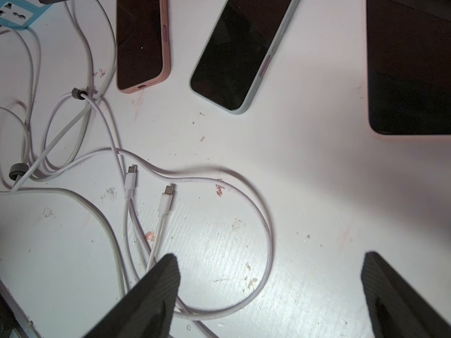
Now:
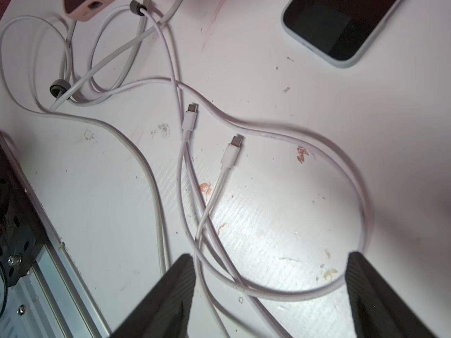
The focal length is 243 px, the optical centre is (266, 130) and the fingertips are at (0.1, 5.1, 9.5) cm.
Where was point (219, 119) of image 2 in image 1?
[153, 175]
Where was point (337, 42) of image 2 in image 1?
[229, 95]
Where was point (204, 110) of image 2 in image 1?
[141, 169]
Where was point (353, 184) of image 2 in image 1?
[256, 205]
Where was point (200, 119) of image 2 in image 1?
[140, 177]
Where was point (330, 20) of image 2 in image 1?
[223, 80]
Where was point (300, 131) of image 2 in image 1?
[216, 170]
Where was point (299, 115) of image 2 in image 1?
[214, 158]
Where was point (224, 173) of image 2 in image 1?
[162, 219]
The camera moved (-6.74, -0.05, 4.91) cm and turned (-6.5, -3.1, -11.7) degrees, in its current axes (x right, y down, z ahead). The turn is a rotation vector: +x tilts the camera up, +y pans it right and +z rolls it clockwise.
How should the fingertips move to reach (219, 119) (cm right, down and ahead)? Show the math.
Same point in image 1: (153, 175)
Lens distortion: small
Corrected for the turn = (153, 175) rotated by (6.5, 3.1, 11.7) degrees = (166, 125)
Parallax in x = 166 - 219 = -53 px
Pixels from centre = 166 - 266 = -100 px
Depth = (focal length * move right - pixels from centre * move ahead) / parallax = (243 * (-6.74) - (-100) * 4.91) / (-53) = (-1637.82 - (-491)) / (-53) = -1146.82 / (-53) = 21.6 cm
Right of the camera ~ -4.2 cm
Down from the camera ~ -0.8 cm
Offset = (right, down, depth) - fingertips = (-4.2, -0.8, 21.6) - (0.1, 5.1, 9.5) = (-4.3, -5.9, 12.1) cm
Between the fingers? no
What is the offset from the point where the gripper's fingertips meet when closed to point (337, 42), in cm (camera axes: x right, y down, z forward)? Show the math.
Same point in image 1: (229, 95)
Lens distortion: small
Corrected for the turn = (229, 95) rotated by (6.5, 3.1, 11.7) degrees = (252, 61)
Parallax in x = 252 - 337 = -85 px
Pixels from centre = 252 - 266 = -14 px
Depth = (focal length * move right - pixels from centre * move ahead) / parallax = (243 * (-6.74) - (-14) * 4.91) / (-85) = (-1637.82 - (-68.74)) / (-85) = -1569.08 / (-85) = 18.5 cm
Right of the camera ~ 5.4 cm
Down from the camera ~ -6.2 cm
Offset = (right, down, depth) - fingertips = (5.4, -6.2, 18.5) - (0.1, 5.1, 9.5) = (5.3, -11.3, 9.0) cm
Between the fingers? no
